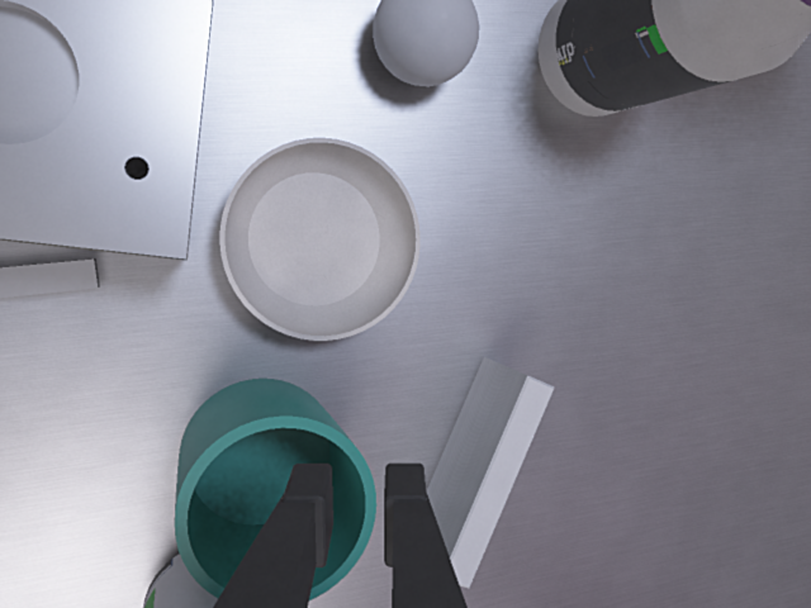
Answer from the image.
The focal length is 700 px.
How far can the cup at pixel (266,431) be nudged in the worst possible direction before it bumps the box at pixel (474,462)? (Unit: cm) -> Approximately 4.2 cm.
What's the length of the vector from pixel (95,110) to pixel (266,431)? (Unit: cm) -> Approximately 13.4 cm.
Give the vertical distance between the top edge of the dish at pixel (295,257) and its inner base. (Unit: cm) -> Approximately 1.8 cm.
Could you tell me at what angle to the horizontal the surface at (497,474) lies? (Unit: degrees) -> Approximately 1°.
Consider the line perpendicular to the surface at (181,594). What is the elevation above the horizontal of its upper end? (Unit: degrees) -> Approximately 0°.
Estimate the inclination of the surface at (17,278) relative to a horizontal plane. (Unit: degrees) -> Approximately 0°.
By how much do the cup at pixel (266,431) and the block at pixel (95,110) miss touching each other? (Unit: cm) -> Approximately 5.2 cm.
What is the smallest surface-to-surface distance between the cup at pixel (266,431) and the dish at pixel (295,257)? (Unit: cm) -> Approximately 2.0 cm.
